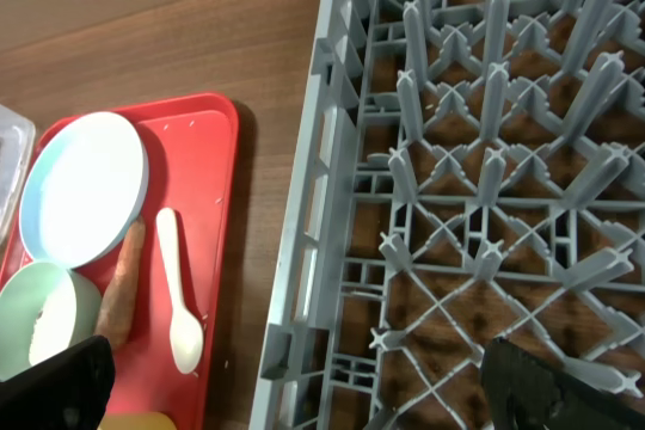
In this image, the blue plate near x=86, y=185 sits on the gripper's left.
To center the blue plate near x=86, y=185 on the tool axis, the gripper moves 25 cm to the left and 8 cm down.
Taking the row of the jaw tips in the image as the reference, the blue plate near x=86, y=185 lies above it.
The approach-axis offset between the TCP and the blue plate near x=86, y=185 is 34 cm.
